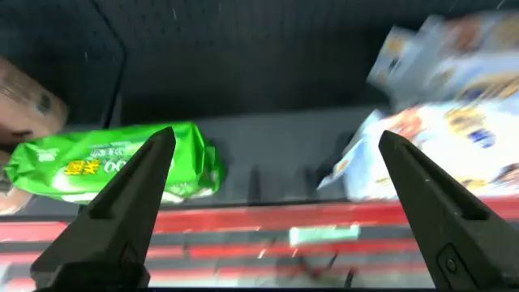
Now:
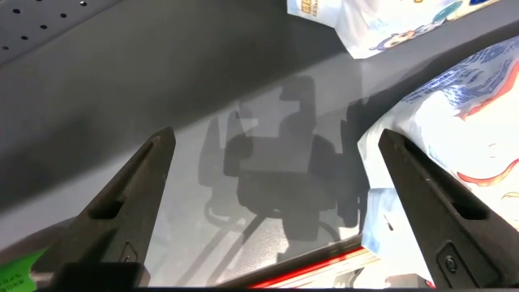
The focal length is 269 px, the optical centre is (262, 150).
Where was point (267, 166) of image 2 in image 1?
[331, 147]
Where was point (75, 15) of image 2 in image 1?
[239, 33]
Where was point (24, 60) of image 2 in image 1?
[192, 45]
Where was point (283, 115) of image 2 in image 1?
[347, 124]
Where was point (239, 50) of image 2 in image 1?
[330, 84]
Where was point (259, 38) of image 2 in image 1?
[344, 82]
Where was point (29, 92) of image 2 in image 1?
[189, 62]
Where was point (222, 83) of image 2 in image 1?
[316, 96]
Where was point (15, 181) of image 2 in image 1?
[162, 107]
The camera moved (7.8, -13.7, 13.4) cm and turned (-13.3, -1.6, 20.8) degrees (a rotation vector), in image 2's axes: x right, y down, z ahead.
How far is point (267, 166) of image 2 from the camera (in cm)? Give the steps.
In image 1: (331, 147)
Lens distortion: small
With the camera's turn undone = (331, 147) rotated by (13.3, 1.6, -20.8) degrees = (324, 57)
Disparity in y = 57 - 166 = -109 px
Pixels from centre = 57 - 150 = -93 px
Depth = (focal length * move down - pixels from centre * move ahead) / disparity = (269 * (-13.7) - (-93) * 13.4) / (-109) = (-3685.3 - (-1246.2)) / (-109) = -2439.1 / (-109) = 22.4 cm
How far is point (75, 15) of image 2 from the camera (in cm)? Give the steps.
In image 1: (239, 33)
Lens distortion: small
With the camera's turn undone = (239, 33) rotated by (13.3, 1.6, -20.8) degrees = (186, -31)
Disparity in x = 186 - 75 = 111 px
Pixels from centre = 186 - 262 = -76 px
Depth = (focal length * move right - pixels from centre * move ahead) / disparity = (269 * 7.8 - (-76) * 13.4) / 111 = (2098.2 - (-1018.4)) / 111 = 3116.6 / 111 = 28.1 cm
